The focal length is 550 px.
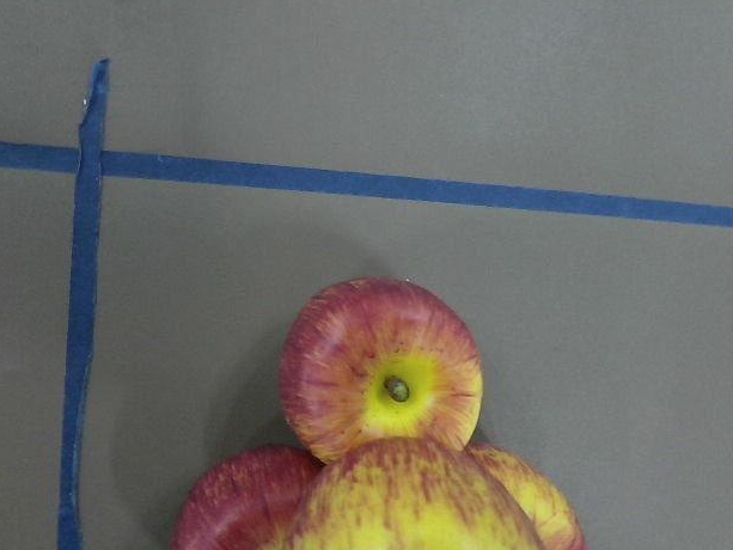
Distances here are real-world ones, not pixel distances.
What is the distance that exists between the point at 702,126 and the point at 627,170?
0.045 metres

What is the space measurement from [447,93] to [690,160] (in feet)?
0.394

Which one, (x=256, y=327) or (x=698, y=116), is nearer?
(x=256, y=327)

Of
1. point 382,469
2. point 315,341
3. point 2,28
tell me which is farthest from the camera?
point 2,28

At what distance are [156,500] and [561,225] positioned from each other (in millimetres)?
204

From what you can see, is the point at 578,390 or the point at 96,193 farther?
the point at 578,390

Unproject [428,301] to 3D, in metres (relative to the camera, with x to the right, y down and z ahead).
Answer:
(0.021, 0.009, 0.185)

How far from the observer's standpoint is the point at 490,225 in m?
0.240

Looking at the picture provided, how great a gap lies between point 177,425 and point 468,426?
11.4 cm

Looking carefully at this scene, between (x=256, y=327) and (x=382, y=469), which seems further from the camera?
(x=256, y=327)

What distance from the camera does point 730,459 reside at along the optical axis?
0.265m

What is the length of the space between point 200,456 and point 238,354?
0.043m

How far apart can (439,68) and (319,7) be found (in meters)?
0.055

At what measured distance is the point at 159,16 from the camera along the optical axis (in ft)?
0.706

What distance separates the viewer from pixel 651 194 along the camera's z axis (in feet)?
0.831

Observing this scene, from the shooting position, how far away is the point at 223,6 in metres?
0.219

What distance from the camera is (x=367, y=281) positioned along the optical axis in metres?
0.190

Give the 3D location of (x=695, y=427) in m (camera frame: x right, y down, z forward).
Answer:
(0.156, 0.072, 0.261)

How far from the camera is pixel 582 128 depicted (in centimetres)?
24.7

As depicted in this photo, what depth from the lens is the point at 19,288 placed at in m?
0.210

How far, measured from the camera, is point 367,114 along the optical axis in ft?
0.754

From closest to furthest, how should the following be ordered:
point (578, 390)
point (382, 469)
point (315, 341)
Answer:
1. point (382, 469)
2. point (315, 341)
3. point (578, 390)

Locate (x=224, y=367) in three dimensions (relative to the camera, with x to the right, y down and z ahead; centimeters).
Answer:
(-5.7, 3.7, 22.1)
